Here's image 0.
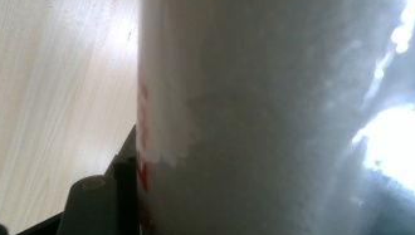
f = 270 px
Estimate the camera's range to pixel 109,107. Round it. The camera is separated from pixel 109,107 by 34 centimeters.
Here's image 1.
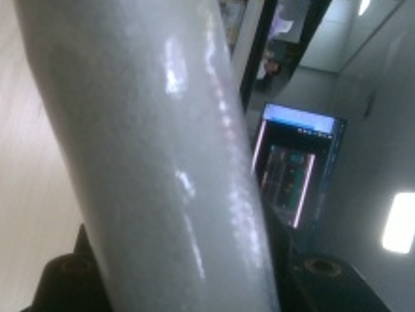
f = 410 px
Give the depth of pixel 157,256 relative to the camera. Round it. Pixel 157,256 lies at roughly 6 centimeters from the camera.
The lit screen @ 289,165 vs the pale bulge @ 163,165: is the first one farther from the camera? yes
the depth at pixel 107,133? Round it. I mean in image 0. Pixel 107,133 is at a depth of 36 centimeters.
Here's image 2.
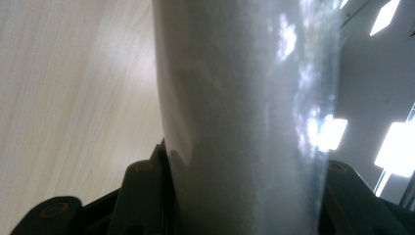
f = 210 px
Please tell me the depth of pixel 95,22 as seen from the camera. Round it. In this image, the depth of pixel 95,22 is roughly 20 centimeters.
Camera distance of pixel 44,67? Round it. The depth of pixel 44,67 is 17 centimeters.
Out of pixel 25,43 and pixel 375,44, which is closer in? Between pixel 375,44 and pixel 25,43, the nearer to the camera turns out to be pixel 25,43.
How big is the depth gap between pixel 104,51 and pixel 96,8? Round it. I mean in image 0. Pixel 104,51 sits deeper in the scene than pixel 96,8, by 4 centimeters.
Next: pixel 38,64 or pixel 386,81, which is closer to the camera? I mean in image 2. The nearer to the camera, of pixel 38,64 and pixel 386,81, is pixel 38,64.
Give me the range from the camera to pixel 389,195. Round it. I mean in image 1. The distance from the camera to pixel 389,195 is 323 centimeters.
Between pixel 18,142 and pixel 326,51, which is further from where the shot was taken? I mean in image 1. Ranking pixel 326,51 and pixel 18,142 by depth, the farther comes out as pixel 326,51.
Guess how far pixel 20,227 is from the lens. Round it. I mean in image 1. From the lens, pixel 20,227 is about 36 centimeters away.
